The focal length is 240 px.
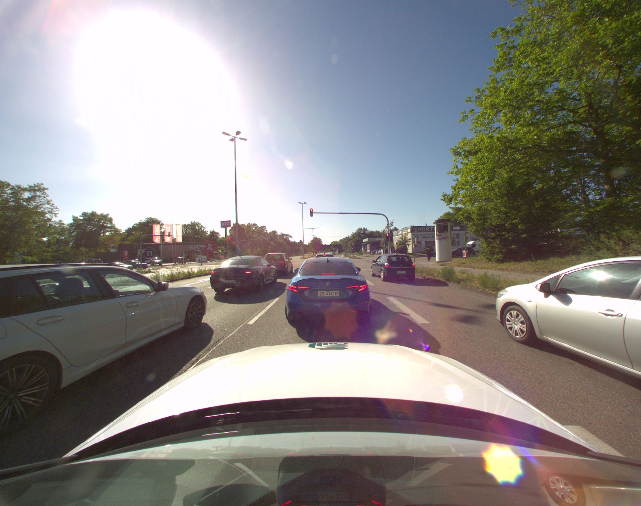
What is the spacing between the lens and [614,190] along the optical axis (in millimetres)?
11556

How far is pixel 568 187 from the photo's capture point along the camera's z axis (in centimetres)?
1196

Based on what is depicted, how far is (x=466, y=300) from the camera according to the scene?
24.3 ft

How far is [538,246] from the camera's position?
45.7ft

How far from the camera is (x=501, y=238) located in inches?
581

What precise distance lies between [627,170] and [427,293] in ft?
34.3

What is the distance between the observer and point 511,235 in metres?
13.9

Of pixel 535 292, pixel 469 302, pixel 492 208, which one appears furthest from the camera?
pixel 492 208

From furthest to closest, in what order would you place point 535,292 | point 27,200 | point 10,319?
point 27,200
point 535,292
point 10,319

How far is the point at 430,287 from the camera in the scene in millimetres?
10188

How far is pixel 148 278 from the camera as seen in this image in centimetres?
392

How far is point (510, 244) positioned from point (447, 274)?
24.3 ft

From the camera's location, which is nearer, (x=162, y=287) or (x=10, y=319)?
(x=10, y=319)

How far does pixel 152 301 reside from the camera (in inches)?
148

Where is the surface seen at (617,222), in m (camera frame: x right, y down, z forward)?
(11.81, -1.14, 9.69)

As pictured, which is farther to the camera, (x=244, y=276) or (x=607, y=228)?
(x=607, y=228)

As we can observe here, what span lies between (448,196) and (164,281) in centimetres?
2669

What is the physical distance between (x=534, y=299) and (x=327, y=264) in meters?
3.48

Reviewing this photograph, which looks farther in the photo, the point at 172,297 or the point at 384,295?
the point at 384,295

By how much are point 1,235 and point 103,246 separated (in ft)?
236

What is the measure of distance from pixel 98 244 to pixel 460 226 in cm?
10266

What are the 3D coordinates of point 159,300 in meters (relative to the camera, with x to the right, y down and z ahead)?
(-2.69, 0.79, 3.92)

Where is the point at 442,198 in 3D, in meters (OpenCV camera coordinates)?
(12.47, -5.54, 25.38)
